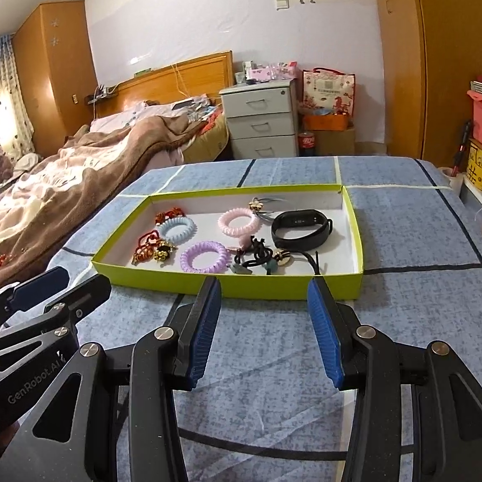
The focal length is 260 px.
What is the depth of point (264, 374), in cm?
16.0
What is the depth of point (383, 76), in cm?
141.7
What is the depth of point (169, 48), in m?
1.623
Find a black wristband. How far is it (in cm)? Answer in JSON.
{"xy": [295, 218], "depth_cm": 28.6}
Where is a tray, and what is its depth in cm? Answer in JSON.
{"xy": [342, 260], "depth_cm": 24.1}
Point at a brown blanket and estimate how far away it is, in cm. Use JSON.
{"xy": [47, 211], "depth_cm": 57.0}
